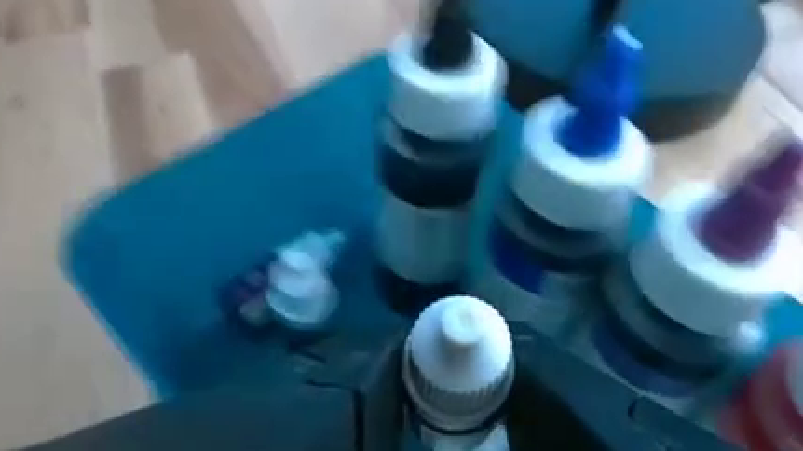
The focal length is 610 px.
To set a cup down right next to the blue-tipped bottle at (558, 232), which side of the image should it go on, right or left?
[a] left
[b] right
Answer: [b] right
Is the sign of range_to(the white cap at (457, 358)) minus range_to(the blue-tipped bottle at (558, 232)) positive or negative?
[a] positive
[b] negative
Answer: [b] negative
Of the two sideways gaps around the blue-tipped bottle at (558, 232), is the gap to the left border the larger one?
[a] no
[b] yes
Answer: [b] yes
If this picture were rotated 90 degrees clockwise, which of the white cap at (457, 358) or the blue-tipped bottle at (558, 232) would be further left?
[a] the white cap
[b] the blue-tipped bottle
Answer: [a] the white cap
